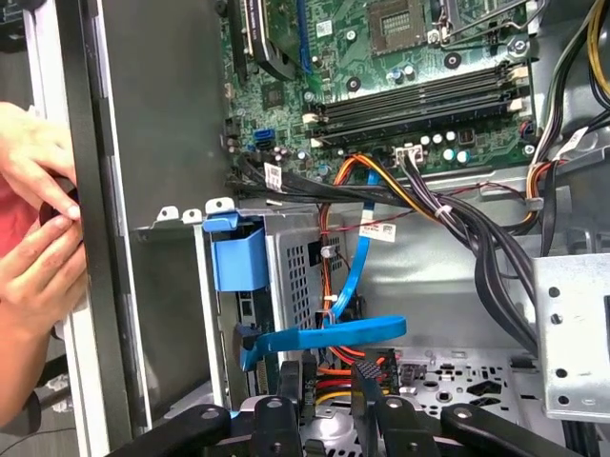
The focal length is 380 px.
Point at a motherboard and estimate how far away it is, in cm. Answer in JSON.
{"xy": [422, 80], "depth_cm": 28.5}
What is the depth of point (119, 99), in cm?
21.1
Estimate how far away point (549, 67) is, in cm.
25.9
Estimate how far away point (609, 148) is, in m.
0.143
